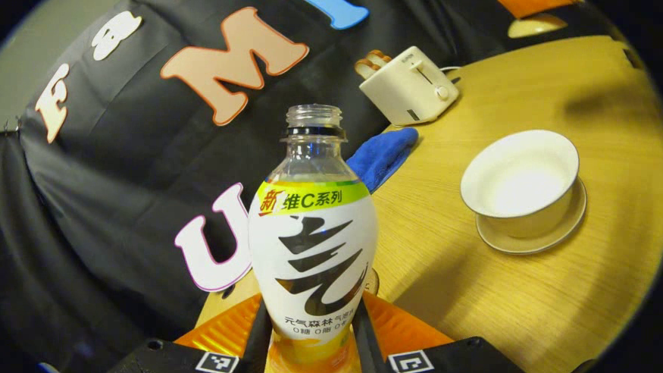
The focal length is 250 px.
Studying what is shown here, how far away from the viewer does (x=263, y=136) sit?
0.66m

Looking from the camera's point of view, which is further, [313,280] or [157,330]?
[157,330]

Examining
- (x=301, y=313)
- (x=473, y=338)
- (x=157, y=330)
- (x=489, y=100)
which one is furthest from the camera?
(x=157, y=330)

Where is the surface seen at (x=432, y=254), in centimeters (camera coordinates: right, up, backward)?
(8.8, -6.5, -18.9)

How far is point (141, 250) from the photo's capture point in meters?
0.56

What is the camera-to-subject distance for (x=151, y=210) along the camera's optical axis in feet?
1.91

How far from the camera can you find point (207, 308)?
479 millimetres

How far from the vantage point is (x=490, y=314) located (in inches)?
4.05

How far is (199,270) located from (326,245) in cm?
63.5

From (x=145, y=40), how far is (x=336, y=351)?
1.01 meters

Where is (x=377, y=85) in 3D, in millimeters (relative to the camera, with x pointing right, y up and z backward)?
(106, 253, -488)

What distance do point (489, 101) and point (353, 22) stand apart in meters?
0.51

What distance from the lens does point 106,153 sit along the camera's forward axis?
514 millimetres

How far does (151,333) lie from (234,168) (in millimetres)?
687

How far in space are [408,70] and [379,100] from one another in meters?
0.15

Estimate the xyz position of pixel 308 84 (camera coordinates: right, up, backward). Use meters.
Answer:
(-0.063, 0.346, -0.663)

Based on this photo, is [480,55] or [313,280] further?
[480,55]

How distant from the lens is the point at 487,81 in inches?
16.77

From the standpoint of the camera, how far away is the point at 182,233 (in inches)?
23.97

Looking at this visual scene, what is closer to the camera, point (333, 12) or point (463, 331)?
point (463, 331)

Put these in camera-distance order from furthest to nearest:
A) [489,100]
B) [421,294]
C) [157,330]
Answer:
[157,330] > [489,100] > [421,294]

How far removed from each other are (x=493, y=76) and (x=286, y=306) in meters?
0.63

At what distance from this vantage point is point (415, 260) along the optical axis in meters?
0.20
